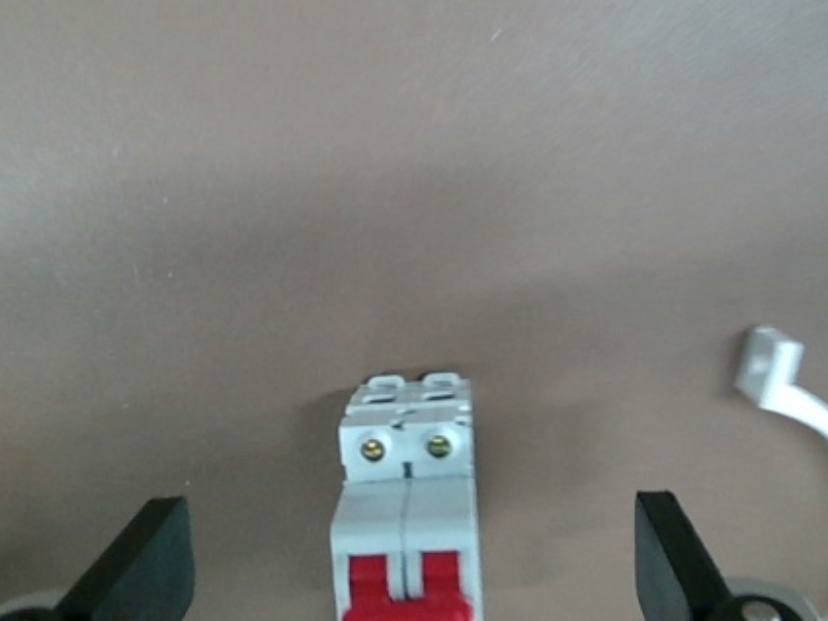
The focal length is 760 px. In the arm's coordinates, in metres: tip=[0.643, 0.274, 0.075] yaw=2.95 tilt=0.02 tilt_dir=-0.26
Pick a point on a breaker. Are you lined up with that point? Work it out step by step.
Breaker: at (405, 553)
Where the gripper would land: (425, 438)
Offset right in the picture ≈ -0.004 m
Offset up in the picture ≈ -0.020 m
Picture right, in the arm's axes = (cos(yaw), sin(yaw)) = (cos(2.95), sin(2.95)) = (-0.982, 0.190)
Picture up, in the arm's axes = (-sin(yaw), cos(yaw)) = (-0.190, -0.982)
Move = offset right × picture right + offset up × picture up = -0.004 × (-0.982, 0.190) + (-0.020) × (-0.190, -0.982) = (0.008, 0.019) m
Goal = tip + move = (0.643, 0.274) + (0.008, 0.019) = (0.651, 0.293) m
Distance to move = √(0.008² + 0.019²) = 0.021 m
Lined up (within 0.02 m)? 0.021 ≥ 0.02, so no
